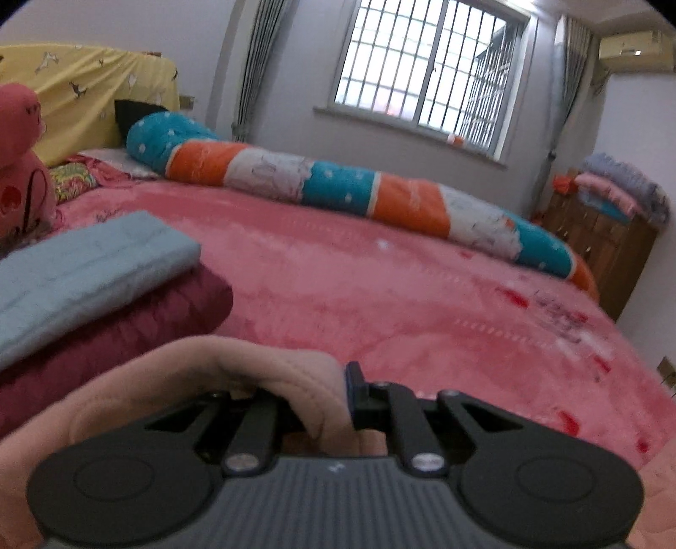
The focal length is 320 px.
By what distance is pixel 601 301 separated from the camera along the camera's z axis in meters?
1.198

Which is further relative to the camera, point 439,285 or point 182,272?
point 439,285

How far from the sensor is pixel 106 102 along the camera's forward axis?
0.782m

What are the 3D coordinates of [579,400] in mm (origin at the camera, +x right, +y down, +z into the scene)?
(376, 164, 355)

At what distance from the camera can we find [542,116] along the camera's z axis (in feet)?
5.361

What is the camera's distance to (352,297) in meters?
0.483

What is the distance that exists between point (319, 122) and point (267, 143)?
1.329ft

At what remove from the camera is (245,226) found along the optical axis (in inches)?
24.91

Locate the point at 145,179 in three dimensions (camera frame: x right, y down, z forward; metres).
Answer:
(-0.612, -0.367, 0.816)

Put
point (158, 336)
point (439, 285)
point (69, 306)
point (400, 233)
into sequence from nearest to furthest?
point (69, 306) < point (158, 336) < point (439, 285) < point (400, 233)

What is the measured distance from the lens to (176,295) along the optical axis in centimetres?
28.7

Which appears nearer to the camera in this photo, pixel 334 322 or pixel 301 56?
pixel 334 322

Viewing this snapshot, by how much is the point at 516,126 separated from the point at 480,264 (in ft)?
5.689

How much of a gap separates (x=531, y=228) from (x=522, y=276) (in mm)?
258

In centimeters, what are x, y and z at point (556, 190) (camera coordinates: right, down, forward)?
(146.6, -69.6, 163.2)

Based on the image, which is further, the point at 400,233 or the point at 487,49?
the point at 487,49

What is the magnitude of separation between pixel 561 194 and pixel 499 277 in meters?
1.531

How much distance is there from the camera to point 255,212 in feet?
2.391

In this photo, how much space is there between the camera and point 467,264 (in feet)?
2.402

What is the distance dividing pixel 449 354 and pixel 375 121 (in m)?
1.962

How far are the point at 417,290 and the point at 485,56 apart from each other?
2.313 metres

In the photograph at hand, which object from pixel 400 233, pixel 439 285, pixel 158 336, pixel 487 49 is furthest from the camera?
pixel 487 49

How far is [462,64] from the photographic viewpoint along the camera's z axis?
67.70 inches
